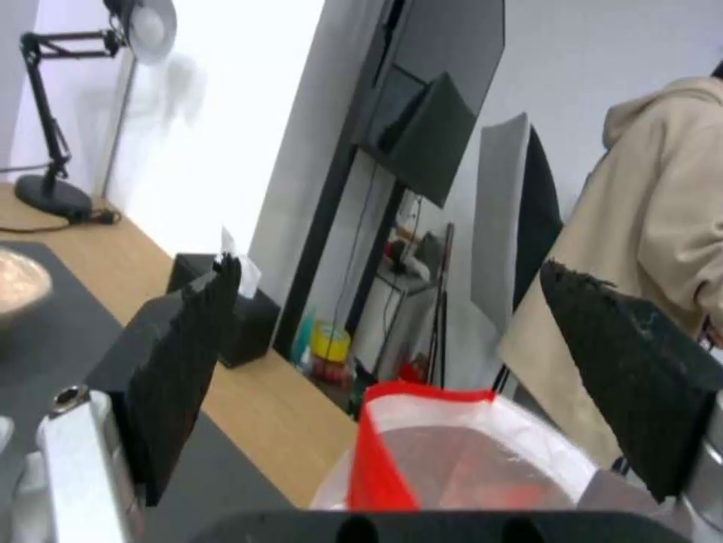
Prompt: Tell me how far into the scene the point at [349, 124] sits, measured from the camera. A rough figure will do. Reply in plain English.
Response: Roughly 916 mm.

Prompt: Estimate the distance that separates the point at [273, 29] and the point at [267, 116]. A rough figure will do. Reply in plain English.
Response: Somewhere around 150 mm.

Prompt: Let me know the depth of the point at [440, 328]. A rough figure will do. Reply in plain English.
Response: That's 2816 mm.

